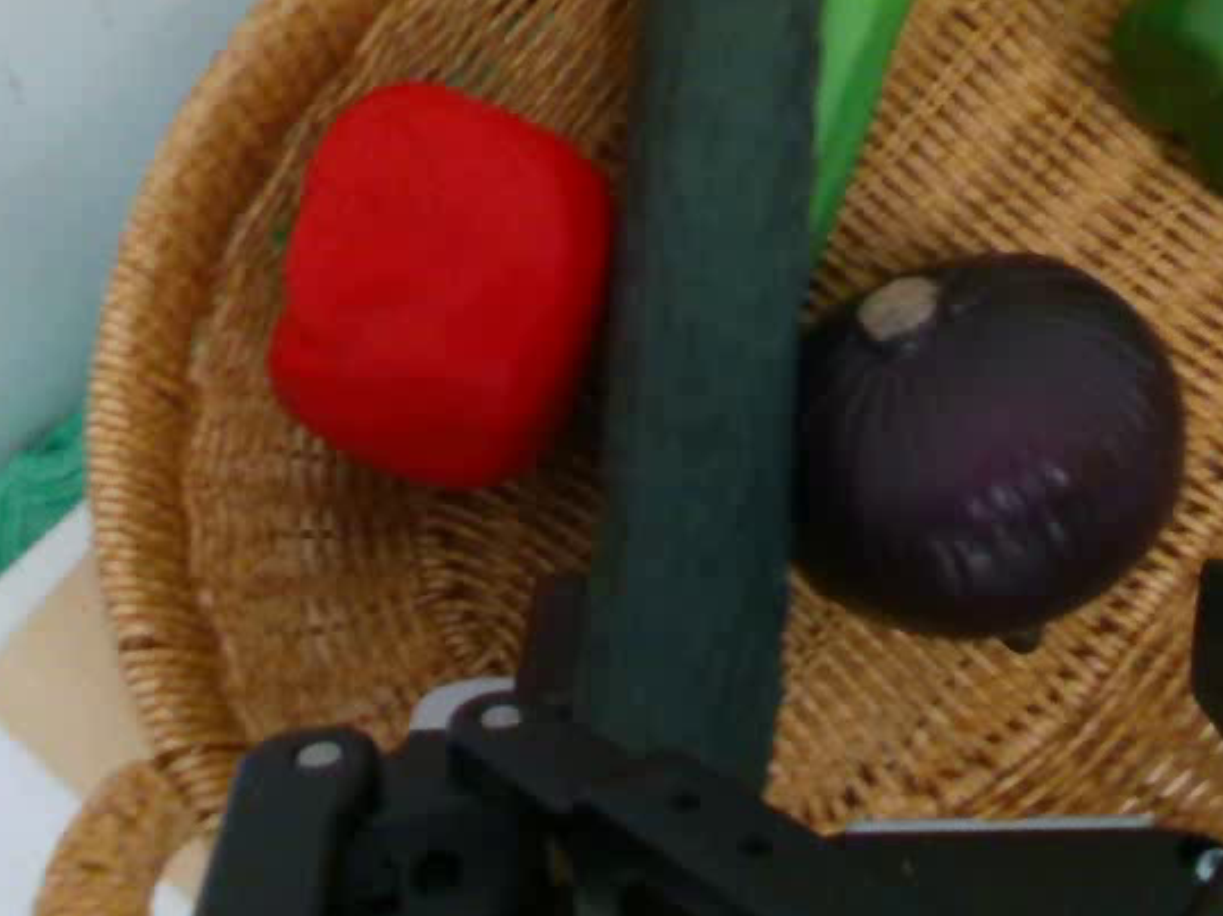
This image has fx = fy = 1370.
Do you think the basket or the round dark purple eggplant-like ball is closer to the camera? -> round dark purple eggplant-like ball
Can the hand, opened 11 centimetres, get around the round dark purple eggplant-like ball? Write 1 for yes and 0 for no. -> 1
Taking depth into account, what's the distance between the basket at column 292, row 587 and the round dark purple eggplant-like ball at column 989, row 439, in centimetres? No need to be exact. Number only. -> 16
